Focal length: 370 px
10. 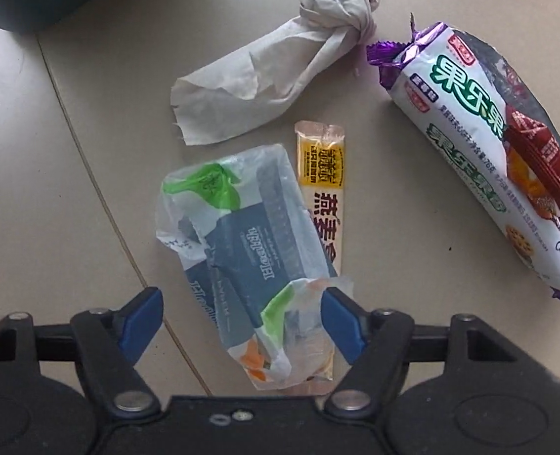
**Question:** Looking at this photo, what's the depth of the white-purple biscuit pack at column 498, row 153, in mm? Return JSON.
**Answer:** {"answer_mm": 167}

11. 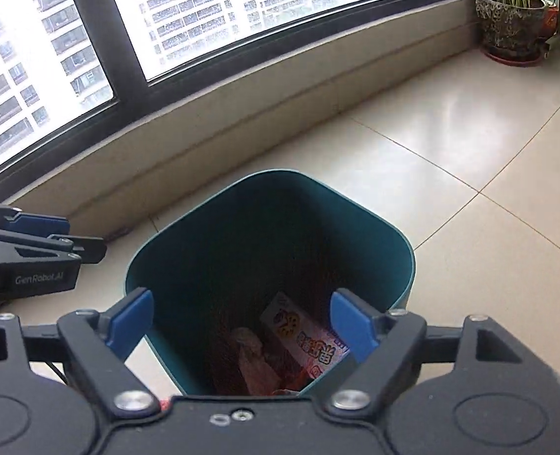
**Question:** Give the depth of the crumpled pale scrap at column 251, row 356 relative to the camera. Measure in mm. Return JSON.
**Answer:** {"answer_mm": 451}

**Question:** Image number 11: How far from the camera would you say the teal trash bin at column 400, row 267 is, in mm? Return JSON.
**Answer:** {"answer_mm": 321}

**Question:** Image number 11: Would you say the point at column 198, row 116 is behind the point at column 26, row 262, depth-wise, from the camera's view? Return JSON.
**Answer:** {"answer": true}

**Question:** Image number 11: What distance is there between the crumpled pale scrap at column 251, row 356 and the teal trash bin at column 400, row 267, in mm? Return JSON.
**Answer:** {"answer_mm": 233}

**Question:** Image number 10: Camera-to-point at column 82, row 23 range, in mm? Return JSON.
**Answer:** {"answer_mm": 198}

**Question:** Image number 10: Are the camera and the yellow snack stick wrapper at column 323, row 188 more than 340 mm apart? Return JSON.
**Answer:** {"answer": false}

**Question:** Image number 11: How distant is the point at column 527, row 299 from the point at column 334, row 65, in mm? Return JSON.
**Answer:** {"answer_mm": 741}

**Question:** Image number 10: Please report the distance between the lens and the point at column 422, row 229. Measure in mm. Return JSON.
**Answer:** {"answer_mm": 212}

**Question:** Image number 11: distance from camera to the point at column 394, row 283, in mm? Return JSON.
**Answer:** {"answer_mm": 344}

